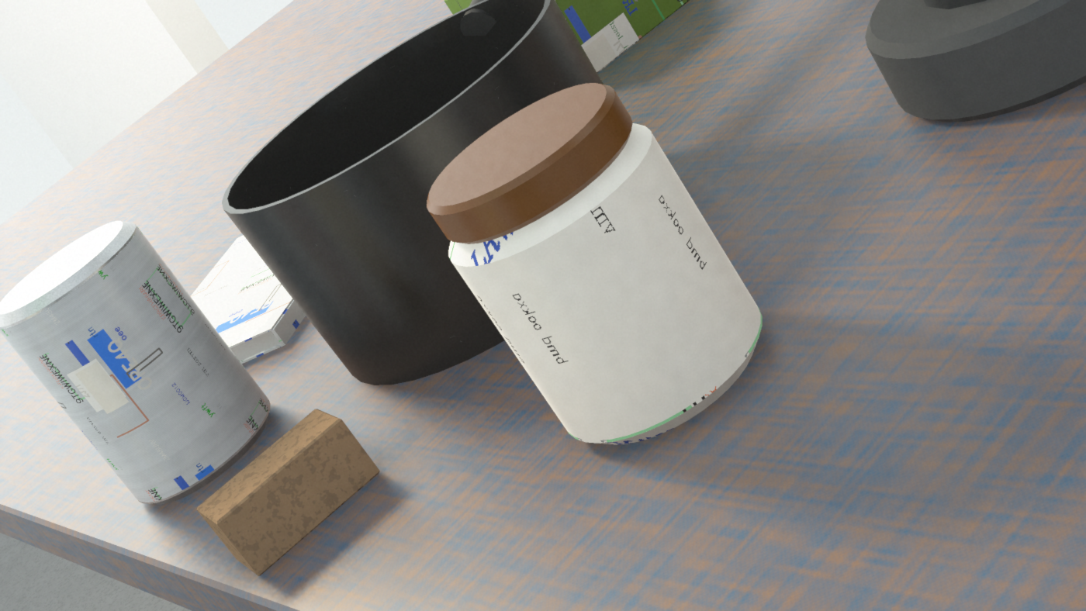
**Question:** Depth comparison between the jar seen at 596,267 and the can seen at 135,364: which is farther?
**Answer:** can

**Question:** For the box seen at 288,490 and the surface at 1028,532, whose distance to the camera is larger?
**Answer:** box seen at 288,490

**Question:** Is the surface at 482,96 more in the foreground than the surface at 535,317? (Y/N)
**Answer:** N

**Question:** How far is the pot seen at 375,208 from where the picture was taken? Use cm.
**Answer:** 65.8

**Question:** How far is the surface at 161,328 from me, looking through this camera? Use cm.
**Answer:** 71.7

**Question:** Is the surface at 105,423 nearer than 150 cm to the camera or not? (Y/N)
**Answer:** Y

